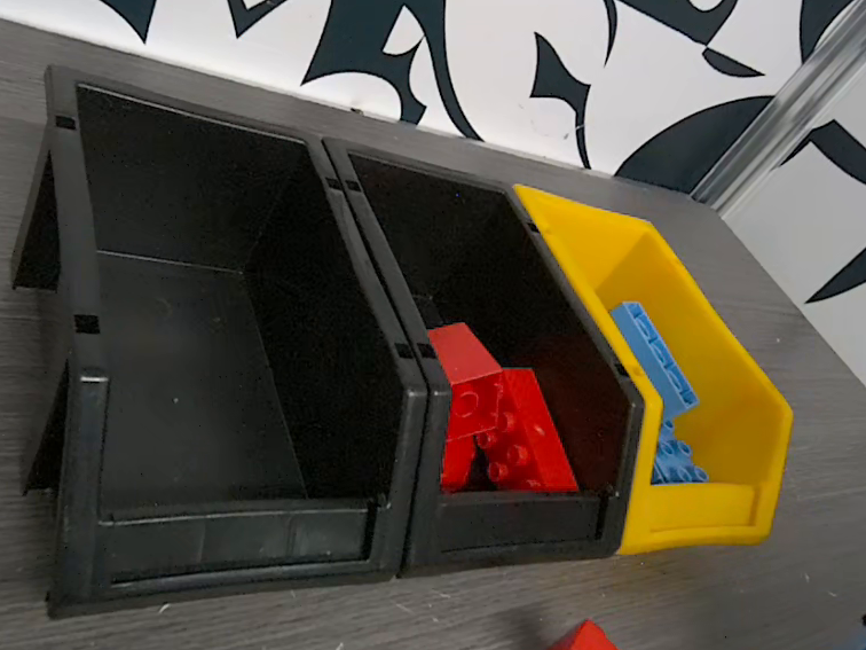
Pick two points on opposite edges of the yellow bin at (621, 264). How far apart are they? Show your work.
Real size: about 18.5 cm
Opposite edges: (628, 215), (723, 542)
Apparent size = sqrt((723 - 628)^2 + (542 - 215)^2) = 341 px
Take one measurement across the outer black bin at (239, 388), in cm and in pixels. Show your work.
Real size: about 18.3 cm
Opposite edges: (206, 113), (238, 590)
Apparent size = sqrt((238 - 206)^2 + (590 - 113)^2) = 478 px
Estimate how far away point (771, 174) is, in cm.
85.1
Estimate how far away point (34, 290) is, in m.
0.33
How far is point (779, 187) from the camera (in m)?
0.84
